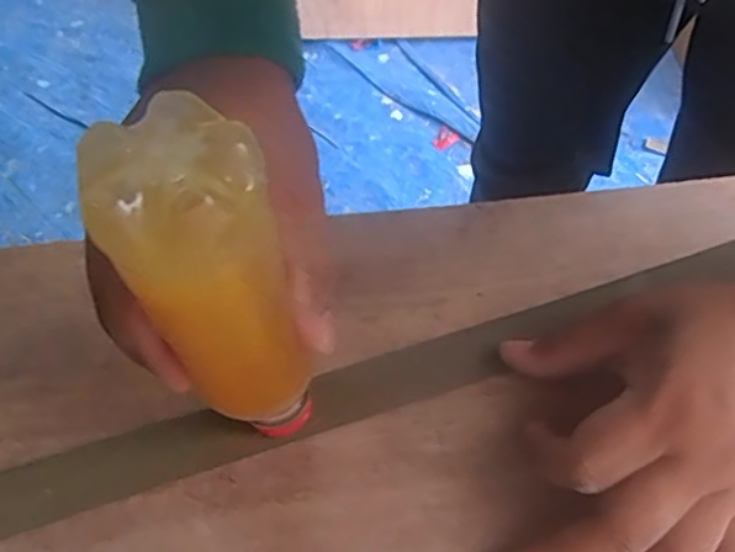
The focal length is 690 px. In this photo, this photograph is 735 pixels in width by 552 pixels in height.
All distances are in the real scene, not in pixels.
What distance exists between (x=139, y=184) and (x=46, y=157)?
1.226 meters

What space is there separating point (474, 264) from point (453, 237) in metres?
0.021

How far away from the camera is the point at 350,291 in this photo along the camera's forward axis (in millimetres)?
367

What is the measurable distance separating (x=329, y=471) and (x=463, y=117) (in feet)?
3.560

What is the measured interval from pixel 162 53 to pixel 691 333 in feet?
0.809

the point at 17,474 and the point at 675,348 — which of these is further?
the point at 17,474

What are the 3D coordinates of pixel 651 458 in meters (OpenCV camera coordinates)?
(0.107, 0.069, 0.261)

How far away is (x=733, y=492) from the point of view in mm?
264

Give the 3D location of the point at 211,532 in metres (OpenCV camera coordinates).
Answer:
(-0.067, 0.110, 0.298)

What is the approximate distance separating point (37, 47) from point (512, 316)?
1.425m

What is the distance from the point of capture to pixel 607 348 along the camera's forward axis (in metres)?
0.303

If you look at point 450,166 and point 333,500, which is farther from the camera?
point 450,166

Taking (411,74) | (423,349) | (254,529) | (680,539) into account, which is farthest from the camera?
(411,74)

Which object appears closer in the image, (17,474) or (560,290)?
(17,474)

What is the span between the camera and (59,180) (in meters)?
1.234

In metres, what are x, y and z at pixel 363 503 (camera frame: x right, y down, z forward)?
(-0.002, 0.099, 0.303)

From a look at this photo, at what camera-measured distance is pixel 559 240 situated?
385 millimetres

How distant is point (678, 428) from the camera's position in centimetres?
26.1

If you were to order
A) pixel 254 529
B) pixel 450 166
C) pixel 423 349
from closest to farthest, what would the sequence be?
pixel 254 529, pixel 423 349, pixel 450 166

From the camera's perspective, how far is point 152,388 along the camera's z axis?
333 mm

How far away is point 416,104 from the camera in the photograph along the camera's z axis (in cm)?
133.7

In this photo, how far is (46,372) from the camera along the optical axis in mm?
342

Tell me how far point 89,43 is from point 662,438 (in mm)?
1497
